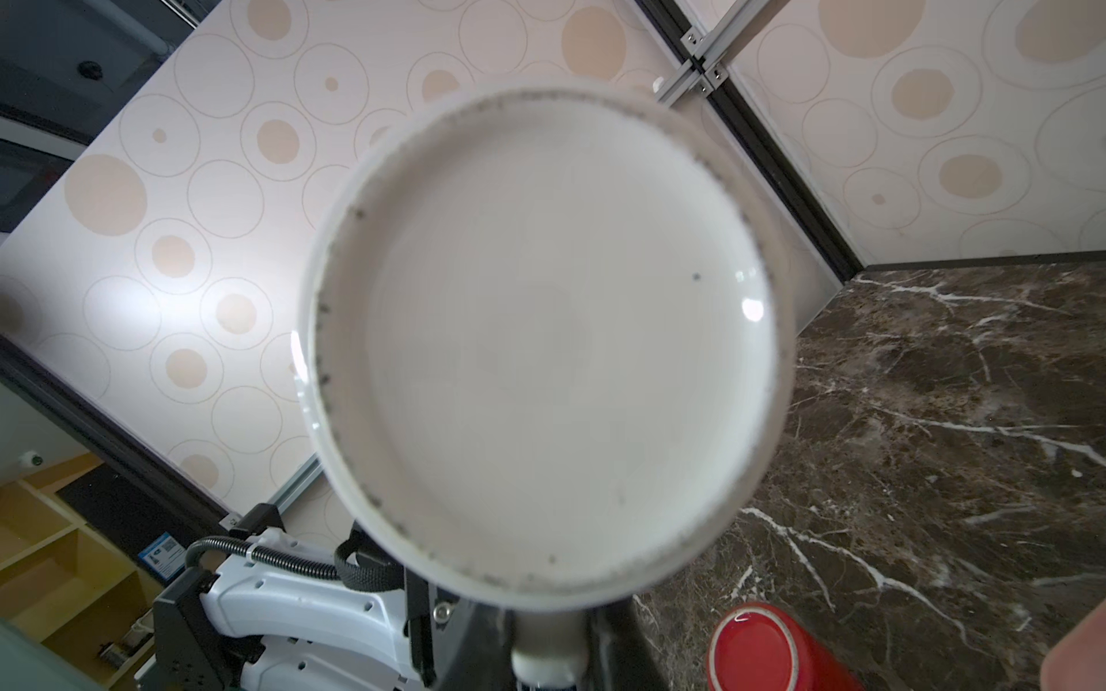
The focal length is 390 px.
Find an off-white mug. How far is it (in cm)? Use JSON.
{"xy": [547, 325], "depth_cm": 5.8}
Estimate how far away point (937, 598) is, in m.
0.30
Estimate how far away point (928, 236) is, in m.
0.55
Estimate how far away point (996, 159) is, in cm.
42.5
